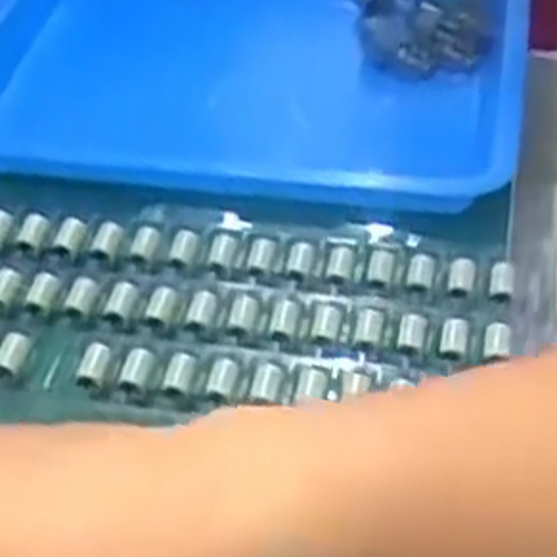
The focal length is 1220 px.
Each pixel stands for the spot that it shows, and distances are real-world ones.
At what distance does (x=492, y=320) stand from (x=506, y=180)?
0.369 feet

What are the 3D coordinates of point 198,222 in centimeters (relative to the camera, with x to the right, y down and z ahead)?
(-4.1, -2.8, 62.2)

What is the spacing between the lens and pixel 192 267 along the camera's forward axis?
0.60 meters

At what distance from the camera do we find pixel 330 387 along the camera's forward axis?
0.54 meters

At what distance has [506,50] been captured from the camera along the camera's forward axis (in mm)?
762

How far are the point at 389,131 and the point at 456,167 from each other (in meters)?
0.05

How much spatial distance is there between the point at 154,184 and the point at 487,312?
0.20m

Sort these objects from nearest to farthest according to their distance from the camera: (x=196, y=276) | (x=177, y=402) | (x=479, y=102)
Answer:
(x=177, y=402) → (x=196, y=276) → (x=479, y=102)

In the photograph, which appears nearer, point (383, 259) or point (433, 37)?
point (383, 259)

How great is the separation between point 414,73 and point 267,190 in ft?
0.56

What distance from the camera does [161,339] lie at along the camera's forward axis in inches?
22.38

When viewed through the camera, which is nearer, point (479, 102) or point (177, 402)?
point (177, 402)

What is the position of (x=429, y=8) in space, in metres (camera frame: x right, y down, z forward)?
(0.099, -0.176, 0.797)

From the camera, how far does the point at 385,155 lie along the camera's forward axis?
78.3cm

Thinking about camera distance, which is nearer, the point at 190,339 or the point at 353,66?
the point at 190,339

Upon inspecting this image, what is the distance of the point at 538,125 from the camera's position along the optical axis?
1.08m

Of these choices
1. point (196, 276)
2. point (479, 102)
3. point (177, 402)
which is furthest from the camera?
point (479, 102)

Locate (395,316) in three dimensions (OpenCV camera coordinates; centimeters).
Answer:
(5.5, 1.8, 57.3)

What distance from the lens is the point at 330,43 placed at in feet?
2.58

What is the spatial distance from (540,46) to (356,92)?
0.43m

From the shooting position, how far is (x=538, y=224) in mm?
880

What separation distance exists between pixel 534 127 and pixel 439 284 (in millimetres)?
525

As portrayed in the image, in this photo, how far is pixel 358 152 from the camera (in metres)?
0.78
